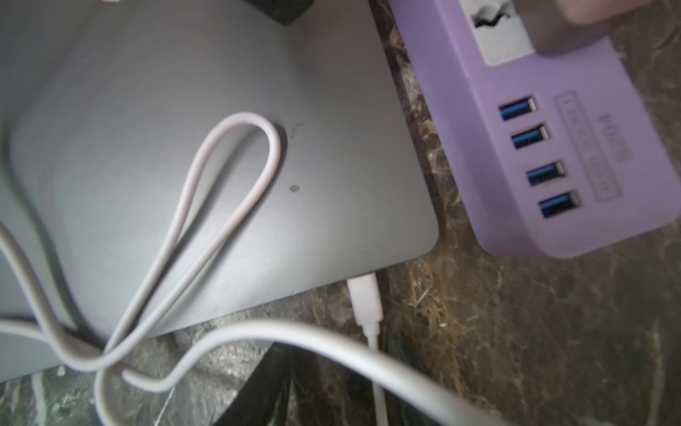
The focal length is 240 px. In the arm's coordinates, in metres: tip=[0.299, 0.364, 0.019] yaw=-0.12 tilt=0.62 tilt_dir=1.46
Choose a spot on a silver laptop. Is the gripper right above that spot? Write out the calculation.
Silver laptop: at (124, 77)
Where the gripper would land: (340, 342)
Gap right in the picture: about -0.094 m
Gap up in the picture: about 0.104 m
Picture right, in the arm's axes = (cos(yaw), sin(yaw)) = (cos(-0.12), sin(-0.12)) = (0.993, -0.120)
Picture up, in the arm's axes = (-sin(yaw), cos(yaw)) = (0.120, 0.993)
Move = gap right * picture right + gap up * picture up = -0.094 * (0.993, -0.120) + 0.104 * (0.120, 0.993) = (-0.081, 0.115) m
Target = tip + move = (0.299, 0.364) + (-0.081, 0.115) = (0.218, 0.479) m
Distance to move = sqrt((-0.081)^2 + 0.115^2) = 0.141 m
Lined up (within 0.02 m)? 0.141 >= 0.02, so no
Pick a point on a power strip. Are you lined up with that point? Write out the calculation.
Power strip: at (566, 176)
Where the gripper would land: (340, 342)
Gap right in the picture: about 0.071 m
Gap up in the picture: about 0.057 m
Picture right, in the arm's axes = (cos(yaw), sin(yaw)) = (cos(-0.12), sin(-0.12)) = (0.993, -0.120)
Picture up, in the arm's axes = (-sin(yaw), cos(yaw)) = (0.120, 0.993)
Move = gap right * picture right + gap up * picture up = 0.071 * (0.993, -0.120) + 0.057 * (0.120, 0.993) = (0.077, 0.048) m
Target = tip + move = (0.299, 0.364) + (0.077, 0.048) = (0.376, 0.412) m
Distance to move = sqrt(0.077^2 + 0.048^2) = 0.091 m
Lined up (within 0.02 m)? 0.091 >= 0.02, so no
